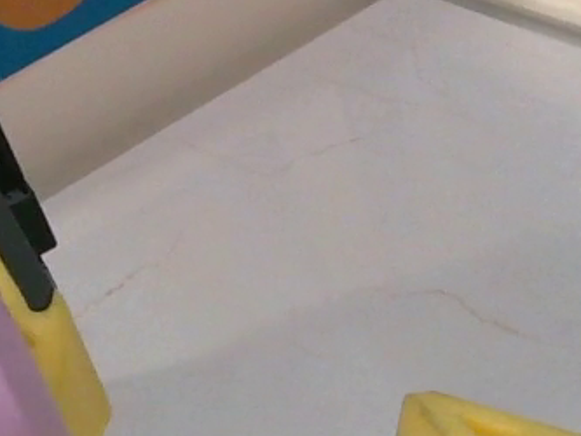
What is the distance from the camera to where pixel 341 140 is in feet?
2.289

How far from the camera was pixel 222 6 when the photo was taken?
2.714 feet

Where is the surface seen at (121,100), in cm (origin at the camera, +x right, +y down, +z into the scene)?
(-20.7, -14.5, 81.8)

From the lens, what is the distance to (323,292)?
22.25 inches

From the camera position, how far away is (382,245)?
0.584 m

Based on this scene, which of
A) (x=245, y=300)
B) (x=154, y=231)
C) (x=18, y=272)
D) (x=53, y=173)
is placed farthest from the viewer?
(x=53, y=173)

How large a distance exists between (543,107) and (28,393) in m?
0.644

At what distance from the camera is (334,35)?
0.850 metres

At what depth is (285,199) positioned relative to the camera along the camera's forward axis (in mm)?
657

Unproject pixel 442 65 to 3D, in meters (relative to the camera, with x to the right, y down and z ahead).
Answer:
(0.158, -0.162, 0.742)

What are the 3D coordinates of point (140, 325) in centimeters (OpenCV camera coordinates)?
(-13.1, 9.3, 59.1)

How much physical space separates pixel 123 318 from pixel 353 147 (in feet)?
0.905

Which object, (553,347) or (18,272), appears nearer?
(18,272)

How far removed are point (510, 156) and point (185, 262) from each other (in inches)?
11.86

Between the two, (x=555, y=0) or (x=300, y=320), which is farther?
(x=555, y=0)

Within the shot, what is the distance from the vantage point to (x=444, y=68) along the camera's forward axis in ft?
2.422

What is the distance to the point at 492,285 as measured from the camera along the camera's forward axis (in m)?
0.529

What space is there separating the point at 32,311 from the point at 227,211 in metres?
0.539

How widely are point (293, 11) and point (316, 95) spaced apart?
17.9 cm

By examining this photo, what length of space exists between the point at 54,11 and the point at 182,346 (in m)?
0.407

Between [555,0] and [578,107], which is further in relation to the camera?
[555,0]

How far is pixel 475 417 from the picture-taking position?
0.086 m

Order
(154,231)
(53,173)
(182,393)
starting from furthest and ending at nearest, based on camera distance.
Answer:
1. (53,173)
2. (154,231)
3. (182,393)
